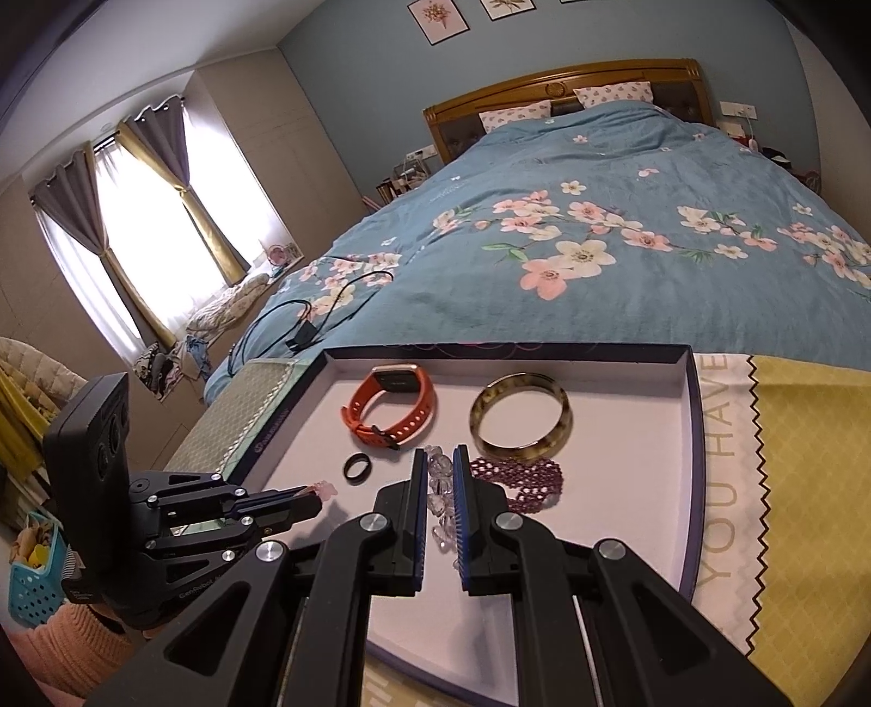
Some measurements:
### would the orange smartwatch be more than 1 inch across
Yes

### Along the viewing direction, how far away is the orange smartwatch?
Approximately 9.6 inches

